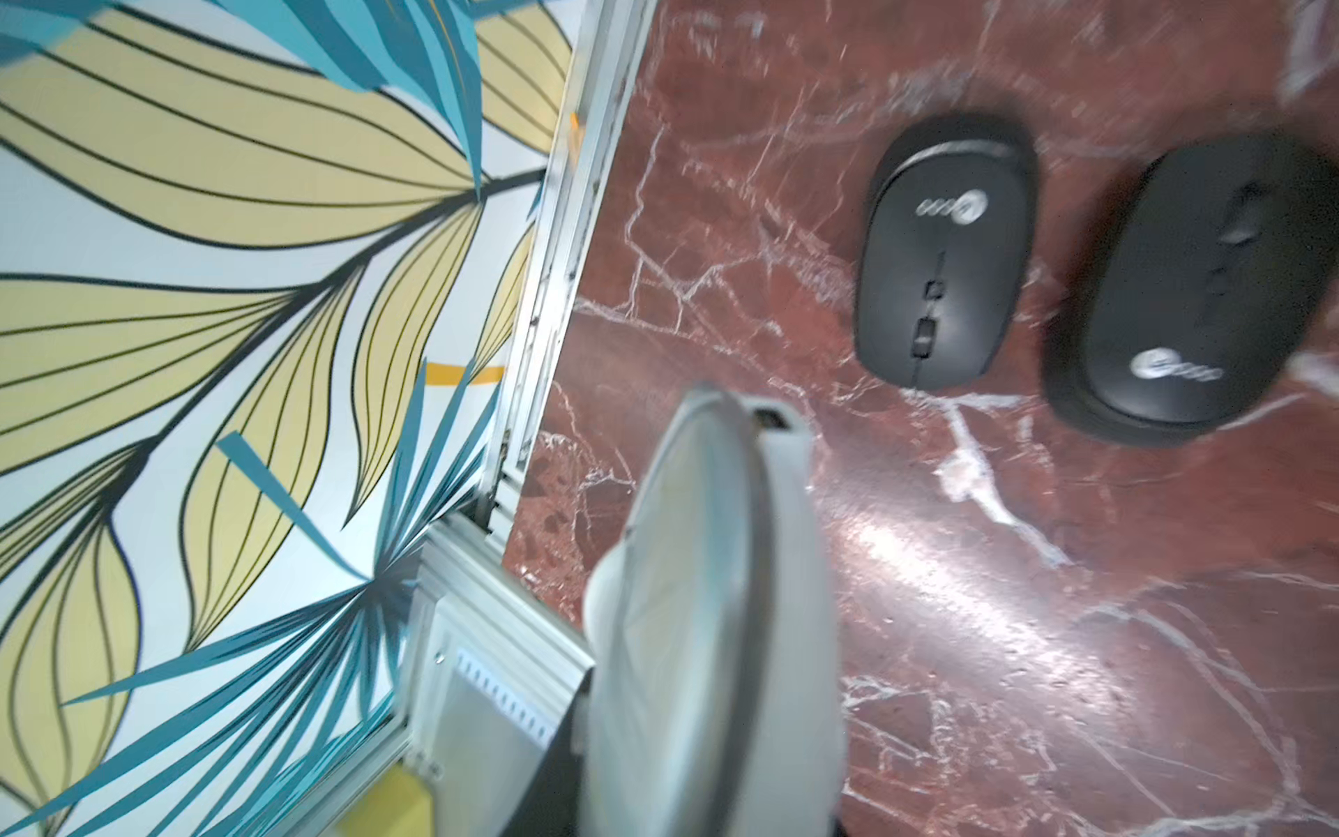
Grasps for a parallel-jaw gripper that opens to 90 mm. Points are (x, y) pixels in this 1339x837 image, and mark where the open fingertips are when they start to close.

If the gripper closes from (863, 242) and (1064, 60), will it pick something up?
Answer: No

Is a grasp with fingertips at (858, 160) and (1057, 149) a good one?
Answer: Yes

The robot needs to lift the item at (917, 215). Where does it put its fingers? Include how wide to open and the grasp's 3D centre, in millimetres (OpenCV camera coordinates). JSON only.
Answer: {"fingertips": [[835, 260], [1054, 265]], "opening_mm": 79, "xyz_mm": [110, -59, 193]}

